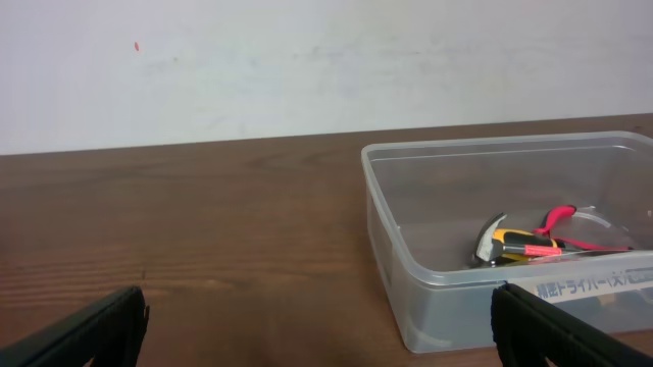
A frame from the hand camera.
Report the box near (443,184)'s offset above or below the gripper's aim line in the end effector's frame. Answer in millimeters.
down 89 millimeters
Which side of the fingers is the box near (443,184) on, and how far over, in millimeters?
right 126 millimeters
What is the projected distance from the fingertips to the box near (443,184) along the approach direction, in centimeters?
25.9 centimeters
